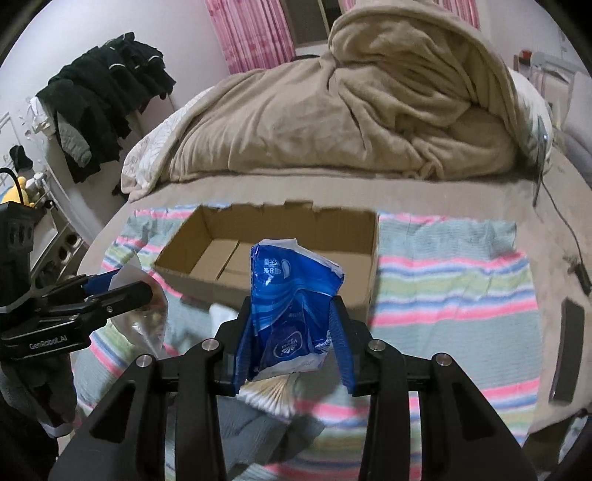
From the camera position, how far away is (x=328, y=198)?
0.42 m

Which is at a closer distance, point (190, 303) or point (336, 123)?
point (190, 303)

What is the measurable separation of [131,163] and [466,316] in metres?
1.05

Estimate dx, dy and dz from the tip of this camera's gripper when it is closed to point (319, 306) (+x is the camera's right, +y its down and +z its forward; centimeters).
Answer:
(1.2, -0.5, -2.1)

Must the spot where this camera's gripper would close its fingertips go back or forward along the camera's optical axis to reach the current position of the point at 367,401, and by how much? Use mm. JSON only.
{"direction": "forward", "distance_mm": 36}

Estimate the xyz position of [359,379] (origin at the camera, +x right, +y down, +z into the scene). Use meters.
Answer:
(0.021, 0.043, 0.060)

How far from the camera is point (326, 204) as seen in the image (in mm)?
406

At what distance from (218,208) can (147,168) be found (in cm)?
55.1

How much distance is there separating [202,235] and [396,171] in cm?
38.8

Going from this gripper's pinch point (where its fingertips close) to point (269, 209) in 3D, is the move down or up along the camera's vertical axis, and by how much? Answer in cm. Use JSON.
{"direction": "up", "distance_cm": 7.7}

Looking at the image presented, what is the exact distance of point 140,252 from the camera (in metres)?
0.42

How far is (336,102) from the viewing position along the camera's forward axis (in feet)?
1.31

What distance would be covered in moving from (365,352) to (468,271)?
244 mm

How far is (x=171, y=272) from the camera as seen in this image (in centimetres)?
23.0

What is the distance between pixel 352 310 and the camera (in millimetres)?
167

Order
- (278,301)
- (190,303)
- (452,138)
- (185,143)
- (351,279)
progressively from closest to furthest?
(278,301), (351,279), (190,303), (452,138), (185,143)

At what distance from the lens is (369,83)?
13.70 inches

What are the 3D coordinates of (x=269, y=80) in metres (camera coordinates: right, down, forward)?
(-0.071, -0.494, 0.565)

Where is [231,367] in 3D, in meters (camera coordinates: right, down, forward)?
(-0.020, 0.041, 0.065)

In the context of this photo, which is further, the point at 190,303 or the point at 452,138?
the point at 452,138

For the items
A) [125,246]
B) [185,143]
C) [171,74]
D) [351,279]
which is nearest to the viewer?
[351,279]

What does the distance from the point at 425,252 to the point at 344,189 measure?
207mm

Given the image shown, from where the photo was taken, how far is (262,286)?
0.10 metres

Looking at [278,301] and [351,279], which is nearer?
[278,301]

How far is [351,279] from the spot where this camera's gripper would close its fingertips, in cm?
14.6

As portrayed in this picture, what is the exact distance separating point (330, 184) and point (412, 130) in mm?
207

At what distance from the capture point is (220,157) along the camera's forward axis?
52.9cm
